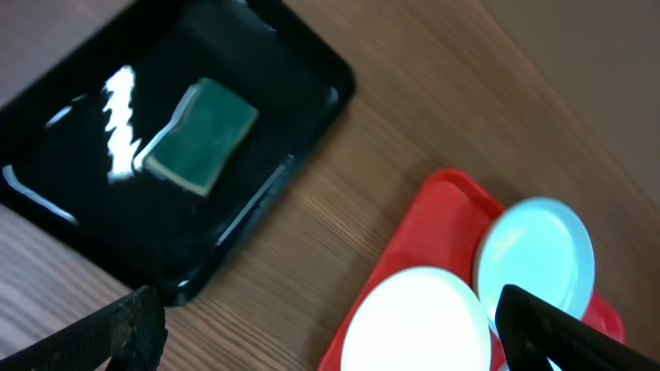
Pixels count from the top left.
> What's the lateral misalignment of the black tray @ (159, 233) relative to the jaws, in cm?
left by 14.7 centimetres
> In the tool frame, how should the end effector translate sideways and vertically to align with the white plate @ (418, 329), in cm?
right by 9.7 centimetres, then down by 23.0 centimetres
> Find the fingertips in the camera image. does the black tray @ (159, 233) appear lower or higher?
higher
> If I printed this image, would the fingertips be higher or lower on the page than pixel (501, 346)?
higher
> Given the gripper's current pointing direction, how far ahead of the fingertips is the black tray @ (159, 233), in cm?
16.9 centimetres
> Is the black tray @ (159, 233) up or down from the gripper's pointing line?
down
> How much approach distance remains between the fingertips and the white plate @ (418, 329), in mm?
190 millimetres
